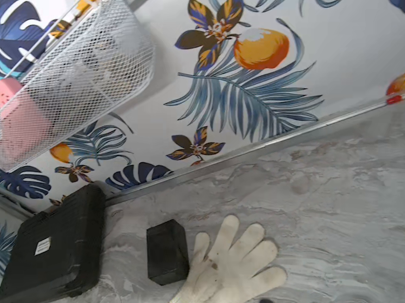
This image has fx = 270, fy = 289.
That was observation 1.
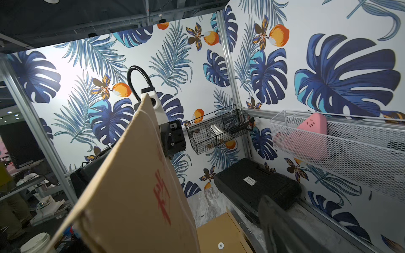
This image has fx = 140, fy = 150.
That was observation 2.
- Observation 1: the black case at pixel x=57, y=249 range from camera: 61.9 centimeters
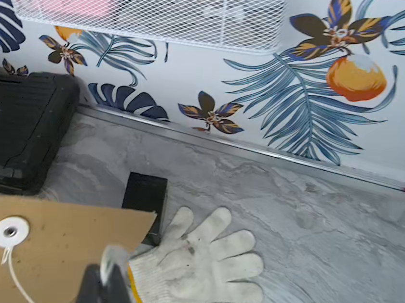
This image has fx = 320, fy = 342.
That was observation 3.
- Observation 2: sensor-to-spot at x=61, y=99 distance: 66.8 centimeters
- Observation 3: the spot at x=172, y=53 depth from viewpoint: 61.5 centimeters
